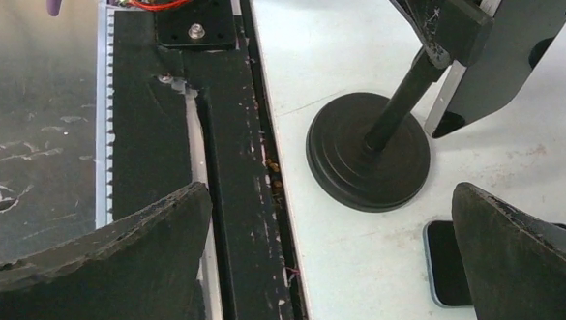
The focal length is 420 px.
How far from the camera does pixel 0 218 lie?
1.011 ft

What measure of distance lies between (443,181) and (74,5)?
37.1 centimetres

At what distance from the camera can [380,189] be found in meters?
0.344

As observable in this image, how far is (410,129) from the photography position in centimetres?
37.2

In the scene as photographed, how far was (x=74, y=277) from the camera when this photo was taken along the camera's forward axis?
0.258 ft

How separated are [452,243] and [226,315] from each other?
18.8cm

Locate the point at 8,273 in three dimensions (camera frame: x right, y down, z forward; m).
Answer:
(-0.048, 0.020, 0.080)

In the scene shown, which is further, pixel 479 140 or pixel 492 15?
pixel 479 140

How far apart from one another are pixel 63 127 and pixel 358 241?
0.812 feet

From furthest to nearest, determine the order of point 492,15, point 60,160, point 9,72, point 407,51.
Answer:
1. point 407,51
2. point 9,72
3. point 60,160
4. point 492,15

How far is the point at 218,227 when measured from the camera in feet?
1.083

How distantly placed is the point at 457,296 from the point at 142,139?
0.915ft

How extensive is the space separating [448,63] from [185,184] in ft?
0.707

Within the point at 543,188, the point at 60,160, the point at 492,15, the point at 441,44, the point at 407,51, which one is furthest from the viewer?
the point at 407,51

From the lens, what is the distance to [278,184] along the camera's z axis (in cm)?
35.2

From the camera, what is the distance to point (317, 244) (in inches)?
13.08

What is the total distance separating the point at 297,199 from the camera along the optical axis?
0.346 m

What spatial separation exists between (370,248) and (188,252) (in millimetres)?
230

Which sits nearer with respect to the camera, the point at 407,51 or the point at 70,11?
the point at 70,11

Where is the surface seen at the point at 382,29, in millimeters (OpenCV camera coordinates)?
(108, -141, 436)

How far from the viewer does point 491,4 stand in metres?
0.157

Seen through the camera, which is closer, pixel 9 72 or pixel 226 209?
pixel 226 209

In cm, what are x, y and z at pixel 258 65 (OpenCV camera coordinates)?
(-2.2, -9.0, 39.8)
